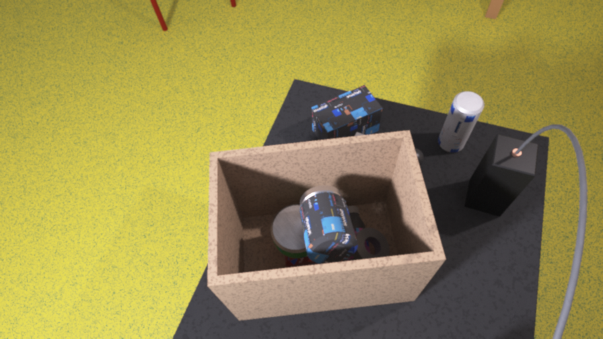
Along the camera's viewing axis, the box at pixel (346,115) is 0.824 m out.
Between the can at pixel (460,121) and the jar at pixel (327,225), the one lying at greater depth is the can.
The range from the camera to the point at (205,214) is 1.623 m.
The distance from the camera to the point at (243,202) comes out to 0.751 m.
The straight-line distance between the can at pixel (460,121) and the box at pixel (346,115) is 0.210 m.
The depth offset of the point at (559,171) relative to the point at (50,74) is -0.412 m.
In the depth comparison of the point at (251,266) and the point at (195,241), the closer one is the point at (251,266).
